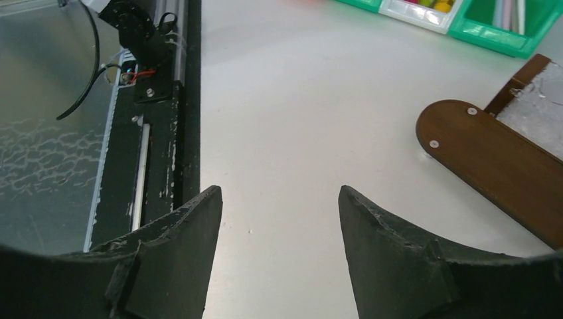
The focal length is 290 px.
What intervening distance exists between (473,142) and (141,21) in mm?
512

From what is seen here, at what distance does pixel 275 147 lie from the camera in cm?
43.7

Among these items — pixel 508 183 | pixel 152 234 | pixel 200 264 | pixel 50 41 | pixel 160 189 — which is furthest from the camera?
pixel 50 41

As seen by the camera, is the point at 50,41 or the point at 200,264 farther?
the point at 50,41

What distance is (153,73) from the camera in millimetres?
523

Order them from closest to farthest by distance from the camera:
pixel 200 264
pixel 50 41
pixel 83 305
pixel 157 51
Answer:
pixel 83 305, pixel 200 264, pixel 157 51, pixel 50 41

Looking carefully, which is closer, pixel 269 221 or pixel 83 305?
pixel 83 305

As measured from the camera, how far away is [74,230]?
1.353 ft

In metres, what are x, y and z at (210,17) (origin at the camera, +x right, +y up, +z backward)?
(-0.154, 0.295, -0.593)

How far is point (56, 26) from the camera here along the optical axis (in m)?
0.64

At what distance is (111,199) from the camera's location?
426 millimetres

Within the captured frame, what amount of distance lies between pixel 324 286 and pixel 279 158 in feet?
0.60

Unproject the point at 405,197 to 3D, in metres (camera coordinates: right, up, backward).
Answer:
(0.162, -0.050, -0.380)

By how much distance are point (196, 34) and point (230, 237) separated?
0.42m

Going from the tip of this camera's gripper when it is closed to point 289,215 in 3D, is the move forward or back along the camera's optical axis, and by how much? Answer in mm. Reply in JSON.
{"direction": "forward", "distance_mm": 239}

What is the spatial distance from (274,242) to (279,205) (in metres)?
0.05

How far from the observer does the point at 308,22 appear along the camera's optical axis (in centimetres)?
54.8

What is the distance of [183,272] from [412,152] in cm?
38.5

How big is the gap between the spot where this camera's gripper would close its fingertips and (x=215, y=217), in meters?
0.04

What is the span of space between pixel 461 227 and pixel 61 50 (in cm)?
80.1

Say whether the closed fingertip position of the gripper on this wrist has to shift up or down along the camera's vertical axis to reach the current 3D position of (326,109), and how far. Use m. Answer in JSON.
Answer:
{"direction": "up", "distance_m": 0.097}

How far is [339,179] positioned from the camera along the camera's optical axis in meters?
0.40

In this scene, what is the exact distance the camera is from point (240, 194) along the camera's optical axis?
1.350ft

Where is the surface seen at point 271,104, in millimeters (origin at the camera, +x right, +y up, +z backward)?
(-20, 91, -474)

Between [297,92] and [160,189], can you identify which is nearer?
[160,189]

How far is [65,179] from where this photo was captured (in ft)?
1.49

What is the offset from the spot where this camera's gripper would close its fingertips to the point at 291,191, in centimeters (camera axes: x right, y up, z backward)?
(1.3, -2.7, -25.4)
